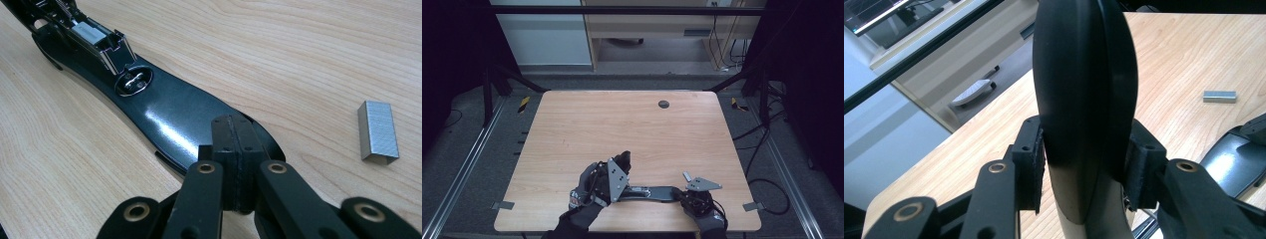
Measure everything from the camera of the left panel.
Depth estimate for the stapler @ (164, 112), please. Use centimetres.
13.3
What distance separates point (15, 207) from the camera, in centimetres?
12.6
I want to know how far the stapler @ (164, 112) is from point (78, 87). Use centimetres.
9.2
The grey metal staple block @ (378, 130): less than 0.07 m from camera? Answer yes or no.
no
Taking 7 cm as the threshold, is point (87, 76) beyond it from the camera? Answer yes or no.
yes
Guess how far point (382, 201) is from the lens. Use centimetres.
10.5
